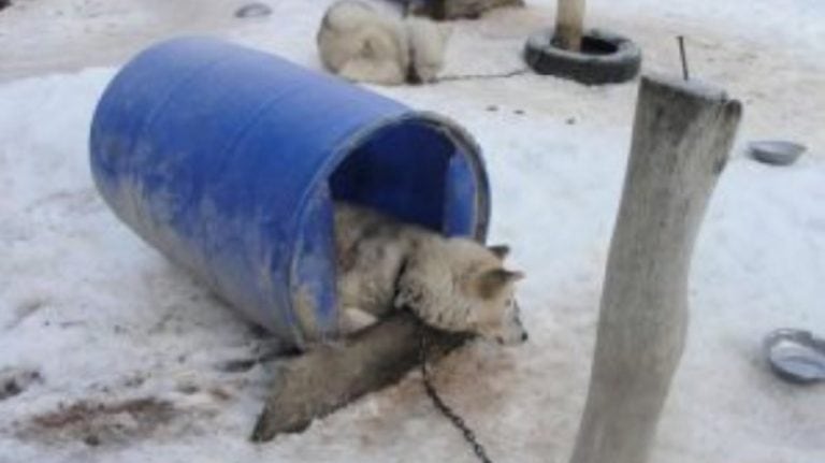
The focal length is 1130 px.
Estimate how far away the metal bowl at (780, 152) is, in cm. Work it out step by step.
Edge pixels: (747, 150), (805, 150)
Real span ≈ 35.6 cm
Apparent span = 805 − 747 = 58 px
Depth = focal length × real span ÷ apparent span = 1130 × 35.6 ÷ 58 = 693.6 cm
